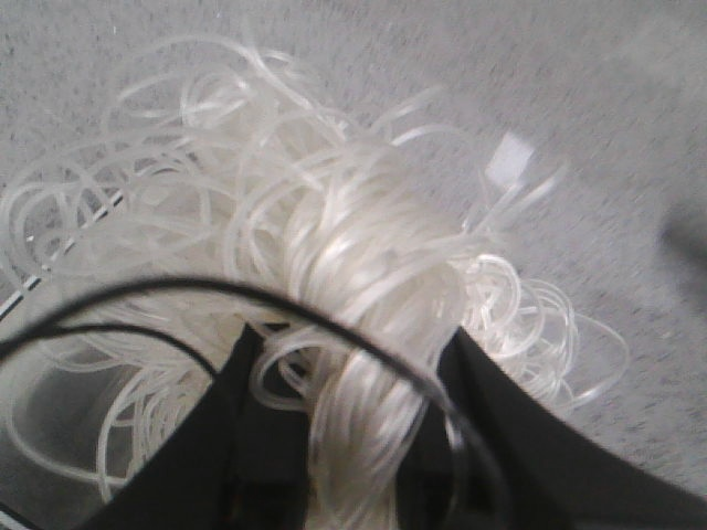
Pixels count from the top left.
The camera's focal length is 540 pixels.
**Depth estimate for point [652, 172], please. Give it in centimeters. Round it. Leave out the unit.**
38

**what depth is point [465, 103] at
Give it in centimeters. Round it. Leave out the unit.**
35

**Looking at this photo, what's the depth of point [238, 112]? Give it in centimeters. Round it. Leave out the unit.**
15

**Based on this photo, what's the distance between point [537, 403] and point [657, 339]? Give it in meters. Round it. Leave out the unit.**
0.29

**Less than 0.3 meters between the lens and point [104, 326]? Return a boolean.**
true

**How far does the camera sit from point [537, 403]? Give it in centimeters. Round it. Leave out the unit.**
8

